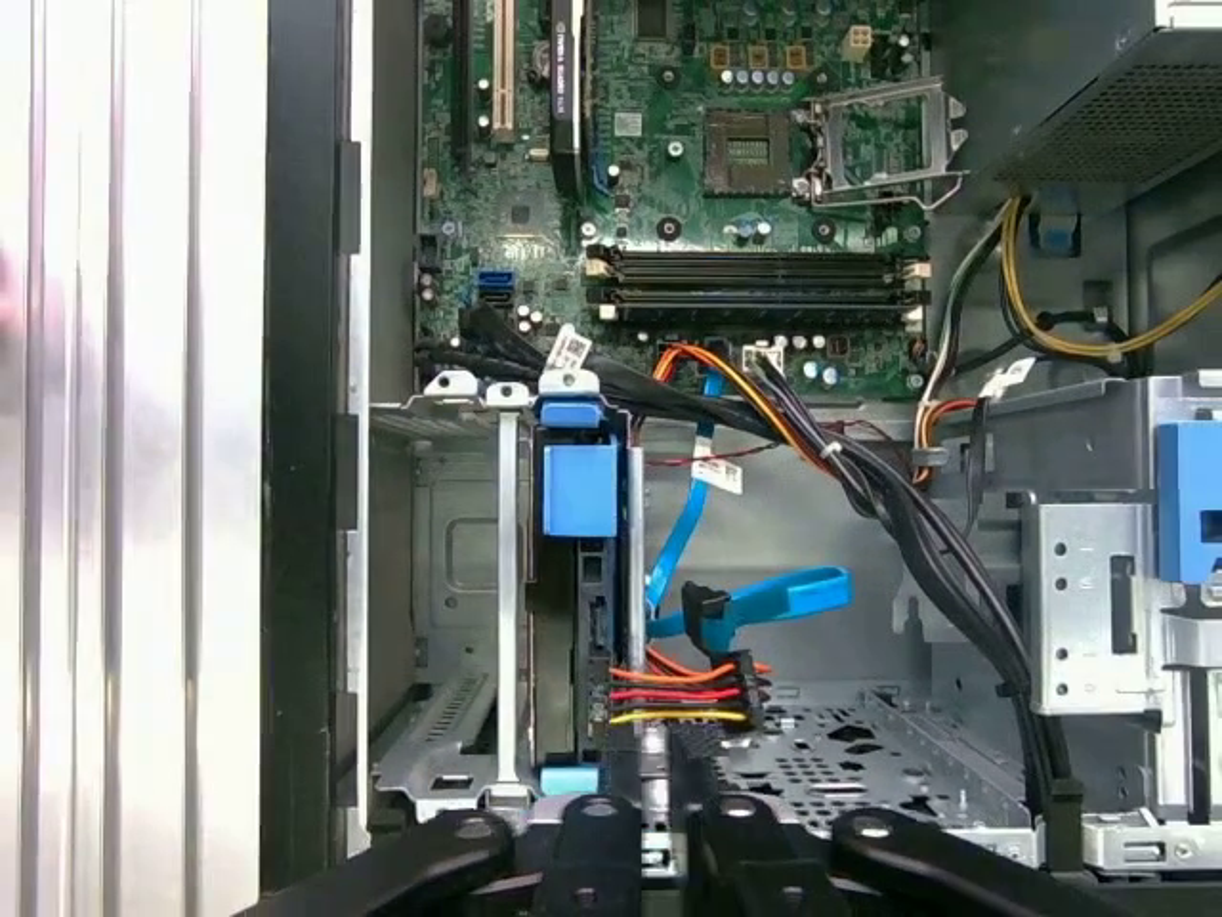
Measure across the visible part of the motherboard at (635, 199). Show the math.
Real span ≈ 23.0 cm
Endpoints: (422, 199), (915, 199)
Span in pixels = 915 - 422 = 493 px
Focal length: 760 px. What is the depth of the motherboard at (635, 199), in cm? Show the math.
Depth = focal length * real span / span in pixels = 760 * 23.0 / 493 = 35.5 cm
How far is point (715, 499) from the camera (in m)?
0.38
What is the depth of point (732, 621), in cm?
25.4
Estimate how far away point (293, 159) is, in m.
0.20
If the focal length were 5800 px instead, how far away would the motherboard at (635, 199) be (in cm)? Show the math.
Depth = focal length * real span / span in pixels = 5800 * 23.0 / 493 = 270.6 cm
